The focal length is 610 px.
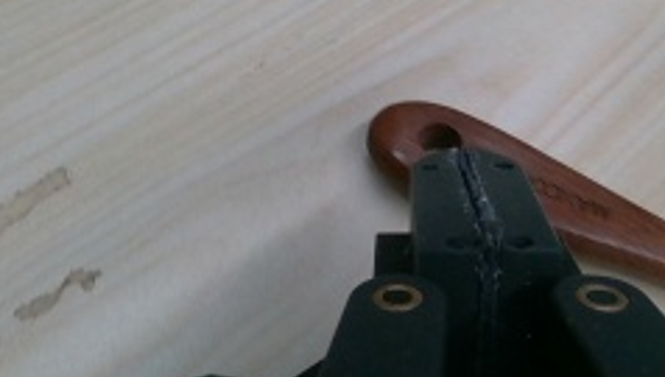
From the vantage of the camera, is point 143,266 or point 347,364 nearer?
point 347,364

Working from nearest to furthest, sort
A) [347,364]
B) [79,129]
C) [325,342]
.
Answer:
[347,364] → [325,342] → [79,129]

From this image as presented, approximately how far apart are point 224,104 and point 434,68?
0.186 ft

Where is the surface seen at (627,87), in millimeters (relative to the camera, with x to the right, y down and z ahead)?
(82, -28, 158)

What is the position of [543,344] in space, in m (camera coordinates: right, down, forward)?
(0.026, 0.020, 0.074)

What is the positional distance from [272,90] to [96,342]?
0.238 ft

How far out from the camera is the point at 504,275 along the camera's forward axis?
76mm

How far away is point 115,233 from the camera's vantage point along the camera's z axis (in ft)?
0.491

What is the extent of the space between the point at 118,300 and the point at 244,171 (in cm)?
4.0

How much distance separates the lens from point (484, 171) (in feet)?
0.313

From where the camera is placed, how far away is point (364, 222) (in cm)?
14.7

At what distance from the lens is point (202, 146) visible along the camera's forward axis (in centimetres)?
15.7

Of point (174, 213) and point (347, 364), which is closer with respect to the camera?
point (347, 364)

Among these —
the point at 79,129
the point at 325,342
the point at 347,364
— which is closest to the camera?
the point at 347,364

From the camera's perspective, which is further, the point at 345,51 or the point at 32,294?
the point at 345,51

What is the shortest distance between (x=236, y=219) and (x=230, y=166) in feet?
0.047

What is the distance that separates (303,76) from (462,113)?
4.6cm

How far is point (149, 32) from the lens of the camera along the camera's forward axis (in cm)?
17.2

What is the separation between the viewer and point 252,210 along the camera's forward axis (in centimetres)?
15.0

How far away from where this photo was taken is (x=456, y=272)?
0.077 metres

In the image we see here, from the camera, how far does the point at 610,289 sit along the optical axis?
0.070 m

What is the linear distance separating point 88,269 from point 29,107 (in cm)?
4.8

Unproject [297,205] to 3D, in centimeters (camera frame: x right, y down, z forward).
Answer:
(-0.8, 0.4, 15.0)
